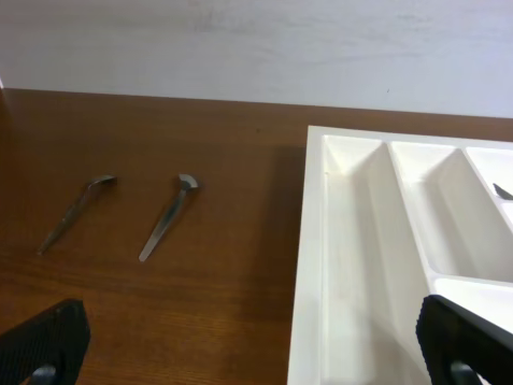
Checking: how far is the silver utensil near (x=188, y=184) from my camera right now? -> Approximately 41.1 centimetres.
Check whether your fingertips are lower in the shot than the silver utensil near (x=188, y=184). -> Yes.
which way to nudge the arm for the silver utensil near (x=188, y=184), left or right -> Left, judging by the image.
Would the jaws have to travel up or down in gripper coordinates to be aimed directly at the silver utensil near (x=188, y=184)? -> The gripper should go down.
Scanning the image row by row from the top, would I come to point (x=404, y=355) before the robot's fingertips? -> No.
